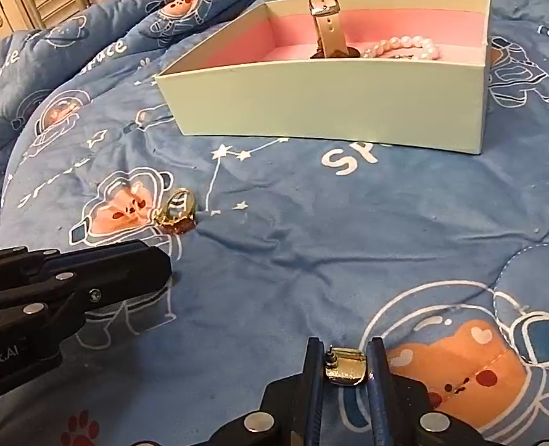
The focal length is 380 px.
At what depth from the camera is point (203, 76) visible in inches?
8.33

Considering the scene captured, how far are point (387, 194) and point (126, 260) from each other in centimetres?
11.5

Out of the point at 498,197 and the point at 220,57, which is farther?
the point at 220,57

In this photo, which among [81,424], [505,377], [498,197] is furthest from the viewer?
[498,197]

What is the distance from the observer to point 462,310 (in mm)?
120

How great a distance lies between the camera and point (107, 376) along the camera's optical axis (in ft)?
0.455

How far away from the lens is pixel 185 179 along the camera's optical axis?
0.716 feet

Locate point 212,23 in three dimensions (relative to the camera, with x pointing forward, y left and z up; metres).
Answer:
(0.437, 0.089, 0.255)

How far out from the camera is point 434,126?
16.7cm

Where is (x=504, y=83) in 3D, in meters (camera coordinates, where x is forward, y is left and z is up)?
(0.200, -0.143, 0.094)

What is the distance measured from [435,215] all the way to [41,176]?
313 mm

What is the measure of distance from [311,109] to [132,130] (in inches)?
6.65

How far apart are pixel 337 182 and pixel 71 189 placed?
0.200 meters

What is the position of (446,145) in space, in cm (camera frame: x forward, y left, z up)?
(17.1, -8.3, 4.0)

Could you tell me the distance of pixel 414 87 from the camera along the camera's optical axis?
0.514ft

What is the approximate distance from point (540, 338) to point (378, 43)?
25.9cm

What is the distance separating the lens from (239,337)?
139 mm

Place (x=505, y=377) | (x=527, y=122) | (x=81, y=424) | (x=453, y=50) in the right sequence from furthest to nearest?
(x=453, y=50)
(x=527, y=122)
(x=81, y=424)
(x=505, y=377)

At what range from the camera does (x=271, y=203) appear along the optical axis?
18.2 cm

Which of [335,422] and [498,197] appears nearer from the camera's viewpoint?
[335,422]

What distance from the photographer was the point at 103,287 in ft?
0.427

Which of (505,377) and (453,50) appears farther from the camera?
(453,50)

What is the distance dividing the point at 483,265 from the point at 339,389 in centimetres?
7.2
